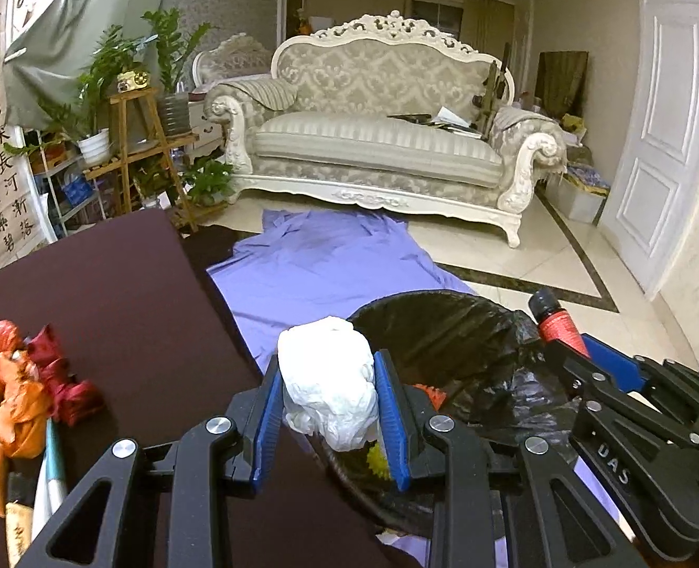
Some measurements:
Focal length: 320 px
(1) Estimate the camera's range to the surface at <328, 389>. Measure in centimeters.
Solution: 10.0 cm
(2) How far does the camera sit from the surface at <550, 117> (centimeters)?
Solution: 246.3 cm
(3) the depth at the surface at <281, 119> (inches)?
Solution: 58.1 in
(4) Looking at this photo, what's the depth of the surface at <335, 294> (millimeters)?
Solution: 1174 mm
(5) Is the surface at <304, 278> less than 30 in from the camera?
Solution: no
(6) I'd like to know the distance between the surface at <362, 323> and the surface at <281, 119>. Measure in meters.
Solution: 1.494 m
